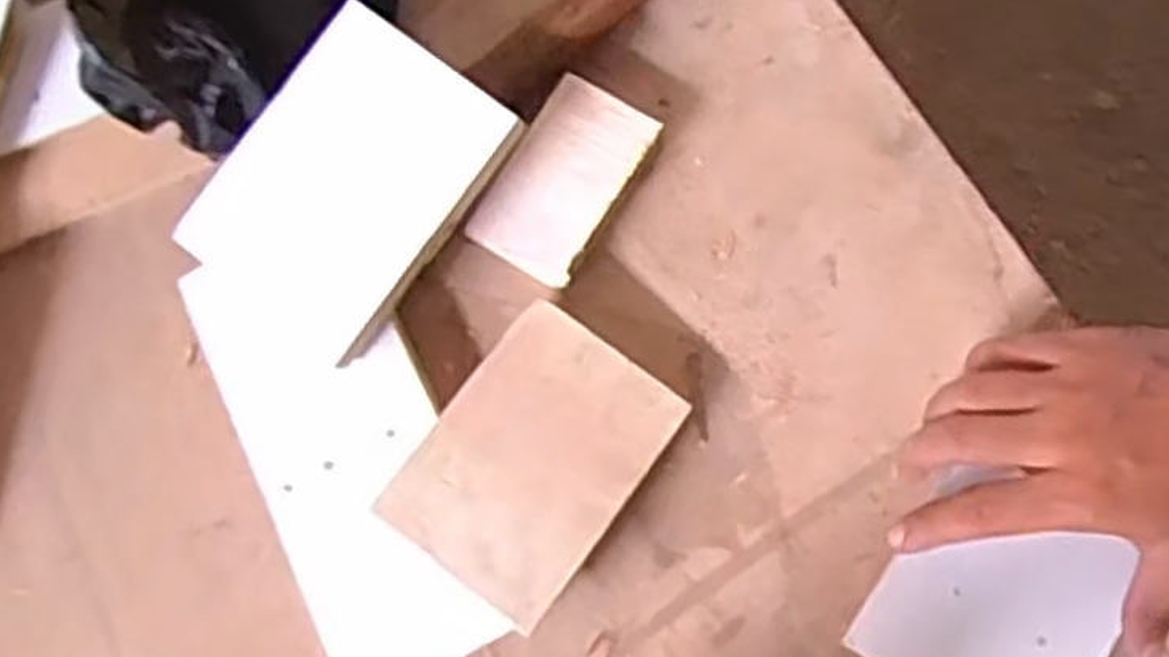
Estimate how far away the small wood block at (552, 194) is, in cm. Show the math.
Endpoints: (616, 97), (509, 265)
Real span ≈ 10.2 cm
Apparent span = √((616 - 509)² + (265 - 97)²) = 199 px
Focal length ≈ 1180 px
Distance from the camera = focal length × real span / apparent span = 1180 × 10.2 / 199 = 60.5 cm
